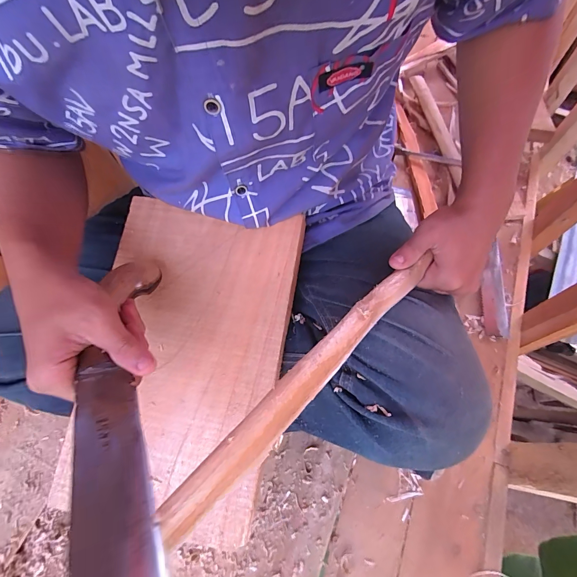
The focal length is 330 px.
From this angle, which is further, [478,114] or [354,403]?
[478,114]

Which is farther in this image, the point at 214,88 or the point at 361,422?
the point at 361,422

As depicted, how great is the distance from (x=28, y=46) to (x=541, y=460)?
59.5cm

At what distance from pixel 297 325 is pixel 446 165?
516 millimetres

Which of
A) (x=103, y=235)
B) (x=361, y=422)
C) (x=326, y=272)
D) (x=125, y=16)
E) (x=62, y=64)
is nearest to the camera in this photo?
(x=125, y=16)

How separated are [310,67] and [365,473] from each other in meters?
0.46

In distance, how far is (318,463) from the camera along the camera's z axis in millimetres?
445

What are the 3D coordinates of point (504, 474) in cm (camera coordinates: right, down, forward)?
(28.0, 24.2, 42.4)

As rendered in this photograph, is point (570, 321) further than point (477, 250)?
Yes

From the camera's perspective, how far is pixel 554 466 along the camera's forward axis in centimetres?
35.4

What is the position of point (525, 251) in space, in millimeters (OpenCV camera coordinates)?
(425, -66, 585)

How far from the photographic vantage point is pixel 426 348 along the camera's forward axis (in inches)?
10.97

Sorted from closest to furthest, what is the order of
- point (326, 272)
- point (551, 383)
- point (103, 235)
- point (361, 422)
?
point (361, 422)
point (326, 272)
point (103, 235)
point (551, 383)

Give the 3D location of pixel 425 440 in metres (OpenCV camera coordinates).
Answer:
(0.107, 0.119, 0.255)

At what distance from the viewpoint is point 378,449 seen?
0.28 metres

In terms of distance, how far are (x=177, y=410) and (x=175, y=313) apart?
97 mm

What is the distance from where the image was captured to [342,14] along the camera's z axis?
7.68 inches

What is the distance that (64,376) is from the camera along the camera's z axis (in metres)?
0.22

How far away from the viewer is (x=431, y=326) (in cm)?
29.5

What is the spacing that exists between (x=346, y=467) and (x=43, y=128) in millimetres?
522

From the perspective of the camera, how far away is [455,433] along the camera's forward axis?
0.25 m

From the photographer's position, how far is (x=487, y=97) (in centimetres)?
31.3
